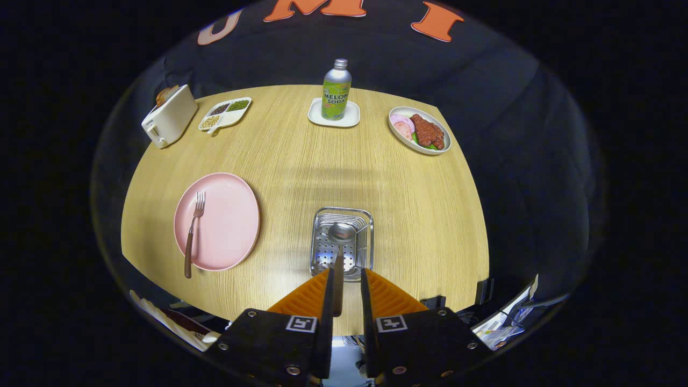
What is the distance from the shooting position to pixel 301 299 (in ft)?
0.30

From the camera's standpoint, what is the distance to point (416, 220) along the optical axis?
0.32 meters

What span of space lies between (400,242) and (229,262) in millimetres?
302

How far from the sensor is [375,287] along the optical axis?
0.11 m

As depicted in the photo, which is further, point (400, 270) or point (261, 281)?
point (400, 270)

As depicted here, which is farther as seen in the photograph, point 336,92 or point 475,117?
point 475,117

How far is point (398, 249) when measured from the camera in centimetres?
29.2

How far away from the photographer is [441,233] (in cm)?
31.9

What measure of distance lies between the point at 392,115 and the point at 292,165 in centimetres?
31.2

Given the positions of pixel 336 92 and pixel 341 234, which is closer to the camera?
pixel 341 234

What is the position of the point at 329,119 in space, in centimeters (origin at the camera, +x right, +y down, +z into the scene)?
(-4.7, -23.4, 39.6)

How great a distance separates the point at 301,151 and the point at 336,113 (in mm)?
144

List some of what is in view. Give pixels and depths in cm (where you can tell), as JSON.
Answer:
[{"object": "pink plate", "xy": [226, 226], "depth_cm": 25.7}, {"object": "white coaster", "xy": [350, 118], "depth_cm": 41.2}, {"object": "wooden table", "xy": [301, 156], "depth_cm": 34.8}, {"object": "fork", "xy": [189, 247]}, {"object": "bottle", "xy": [336, 91], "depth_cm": 30.3}, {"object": "wire cutlery holder", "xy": [324, 257]}]

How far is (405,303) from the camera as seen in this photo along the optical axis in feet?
0.27

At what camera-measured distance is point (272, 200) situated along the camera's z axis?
299 mm

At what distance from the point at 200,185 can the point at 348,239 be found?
314 millimetres

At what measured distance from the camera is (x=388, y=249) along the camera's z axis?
11.38 inches

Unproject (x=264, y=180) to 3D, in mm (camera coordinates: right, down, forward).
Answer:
(-161, -46, 313)
